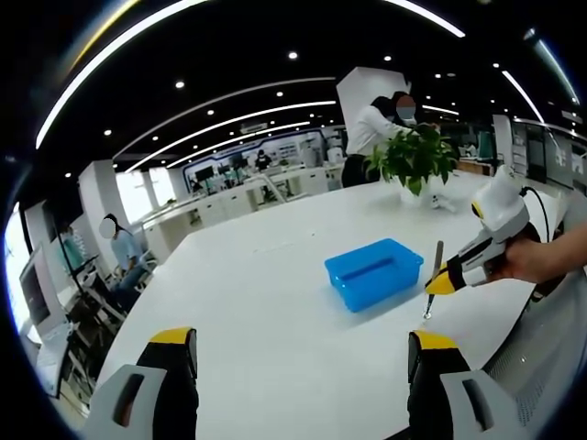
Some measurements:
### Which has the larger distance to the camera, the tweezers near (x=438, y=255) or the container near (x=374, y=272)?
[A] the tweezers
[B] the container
B

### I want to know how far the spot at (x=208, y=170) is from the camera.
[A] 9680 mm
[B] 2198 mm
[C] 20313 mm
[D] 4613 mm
D

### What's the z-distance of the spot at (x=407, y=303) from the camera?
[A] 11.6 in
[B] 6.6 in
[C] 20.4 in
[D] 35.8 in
A

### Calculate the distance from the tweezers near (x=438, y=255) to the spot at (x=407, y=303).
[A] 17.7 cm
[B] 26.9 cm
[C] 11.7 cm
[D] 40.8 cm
C

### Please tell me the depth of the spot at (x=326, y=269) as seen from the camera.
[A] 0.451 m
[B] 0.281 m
A

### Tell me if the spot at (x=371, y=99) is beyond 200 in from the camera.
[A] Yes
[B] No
B

